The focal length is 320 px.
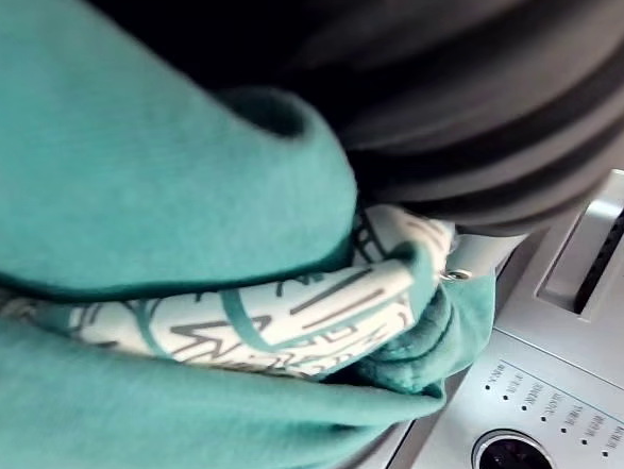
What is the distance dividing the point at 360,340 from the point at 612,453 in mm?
245

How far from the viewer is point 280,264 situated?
0.062m

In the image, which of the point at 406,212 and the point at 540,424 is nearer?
the point at 406,212

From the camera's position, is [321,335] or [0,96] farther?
[321,335]

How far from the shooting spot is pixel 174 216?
0.052 meters

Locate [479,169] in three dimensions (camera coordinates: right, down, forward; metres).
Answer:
(0.031, -0.012, 0.061)

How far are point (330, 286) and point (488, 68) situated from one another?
43mm

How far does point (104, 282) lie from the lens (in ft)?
0.174

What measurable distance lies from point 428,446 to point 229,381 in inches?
9.67

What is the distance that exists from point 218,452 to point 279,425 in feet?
0.042

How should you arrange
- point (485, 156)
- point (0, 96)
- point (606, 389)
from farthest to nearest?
point (606, 389) > point (485, 156) > point (0, 96)

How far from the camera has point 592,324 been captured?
214mm

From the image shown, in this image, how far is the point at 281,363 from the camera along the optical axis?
6.3 centimetres

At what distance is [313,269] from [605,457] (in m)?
0.261

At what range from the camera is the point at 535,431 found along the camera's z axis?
8.32 inches

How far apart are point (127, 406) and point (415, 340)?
6.7 centimetres

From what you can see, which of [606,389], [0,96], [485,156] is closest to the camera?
[0,96]

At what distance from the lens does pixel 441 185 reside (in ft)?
0.213

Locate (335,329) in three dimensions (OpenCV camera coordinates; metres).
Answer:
(0.004, 0.019, 0.062)

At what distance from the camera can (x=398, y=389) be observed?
0.085 m

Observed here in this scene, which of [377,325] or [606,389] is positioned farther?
[606,389]

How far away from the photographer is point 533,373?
0.221m

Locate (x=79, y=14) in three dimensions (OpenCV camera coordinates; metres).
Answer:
(-0.028, -0.026, 0.039)
